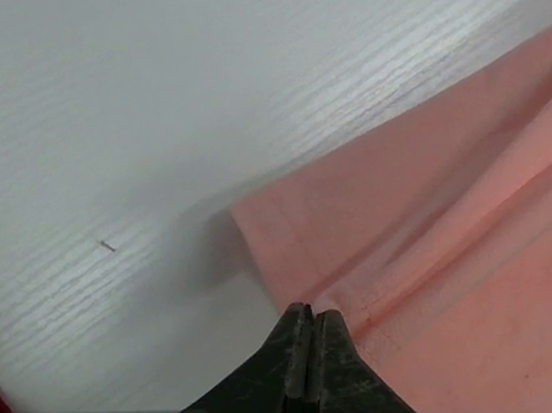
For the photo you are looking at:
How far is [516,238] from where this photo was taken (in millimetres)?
242

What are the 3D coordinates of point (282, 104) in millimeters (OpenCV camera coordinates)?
(3, -41, 237)

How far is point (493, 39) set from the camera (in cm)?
25.3

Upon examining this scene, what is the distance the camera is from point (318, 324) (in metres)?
0.127

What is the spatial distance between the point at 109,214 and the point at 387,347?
0.412 ft

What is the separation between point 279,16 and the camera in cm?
23.8

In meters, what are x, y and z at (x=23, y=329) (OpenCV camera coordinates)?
(-0.094, 0.047, 0.220)

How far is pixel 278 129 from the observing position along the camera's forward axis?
0.777 ft

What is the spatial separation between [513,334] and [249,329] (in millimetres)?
121

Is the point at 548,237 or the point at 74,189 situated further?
the point at 548,237

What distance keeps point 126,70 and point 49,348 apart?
0.362 feet

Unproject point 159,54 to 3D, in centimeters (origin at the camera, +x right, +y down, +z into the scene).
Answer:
(-4.4, -5.8, 23.1)

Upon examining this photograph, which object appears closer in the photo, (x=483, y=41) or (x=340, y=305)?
(x=340, y=305)

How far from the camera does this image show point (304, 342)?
11.2cm

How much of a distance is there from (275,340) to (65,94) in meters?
0.151

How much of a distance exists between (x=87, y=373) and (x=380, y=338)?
0.387 ft

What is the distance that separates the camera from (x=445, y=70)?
0.249 m

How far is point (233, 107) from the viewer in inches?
9.23

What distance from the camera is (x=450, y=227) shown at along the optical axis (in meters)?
0.233

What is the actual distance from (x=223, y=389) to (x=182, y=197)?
147 millimetres
